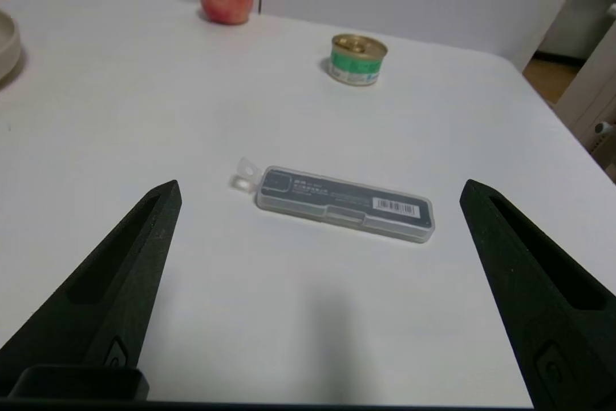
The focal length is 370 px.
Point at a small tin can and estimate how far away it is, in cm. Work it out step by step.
Pixel: (358, 59)
Endpoints: (331, 54), (380, 66)
Size in pixels = √((380 - 331)² + (66 - 54)²) = 50 px
True size ≈ 5.9 cm
Distance from the camera = focal length × true size / size in pixels = 370 × 5.9 / 50 = 43.7 cm
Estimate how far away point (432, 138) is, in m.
0.383
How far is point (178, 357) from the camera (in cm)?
19.1
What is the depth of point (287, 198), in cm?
26.8
